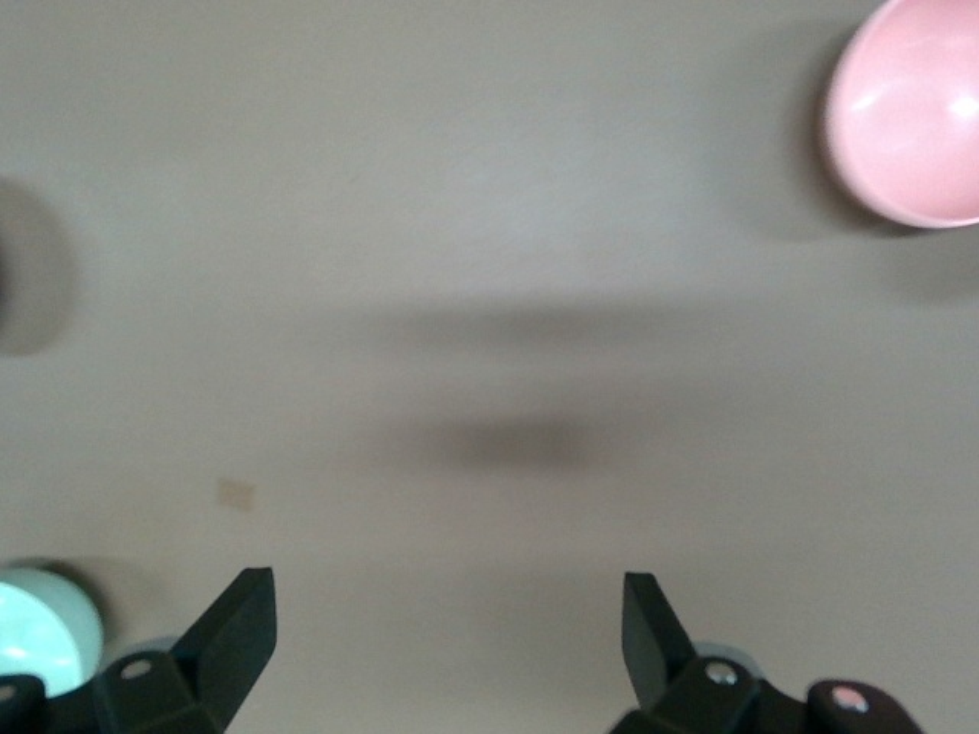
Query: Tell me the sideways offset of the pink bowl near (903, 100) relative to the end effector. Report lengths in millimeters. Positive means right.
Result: 264
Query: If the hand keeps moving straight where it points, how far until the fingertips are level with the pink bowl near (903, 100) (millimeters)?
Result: 218
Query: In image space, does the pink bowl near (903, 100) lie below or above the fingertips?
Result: above
